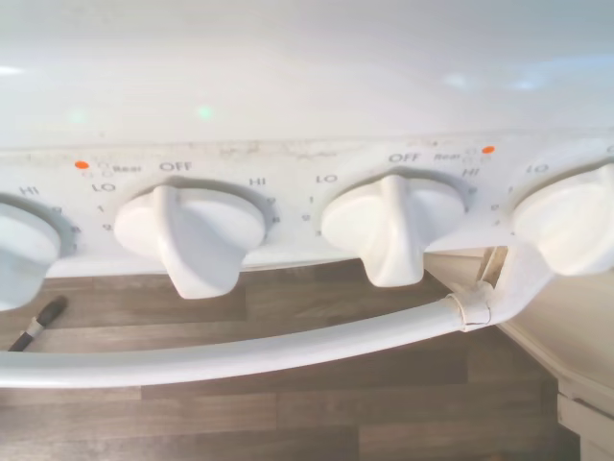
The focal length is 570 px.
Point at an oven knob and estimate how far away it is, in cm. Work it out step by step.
Pixel: (199, 230)
Edge pixels: (163, 263), (224, 193)
Apparent span = √((224 - 163)² + (263 - 193)²) = 93 px
Physical span ≈ 2.8 cm
Distance from the camera = focal length × physical span / apparent span = 570 × 2.8 / 93 = 17.2 cm
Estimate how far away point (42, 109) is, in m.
0.146
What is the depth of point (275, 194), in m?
0.191
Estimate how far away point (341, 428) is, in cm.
107.0
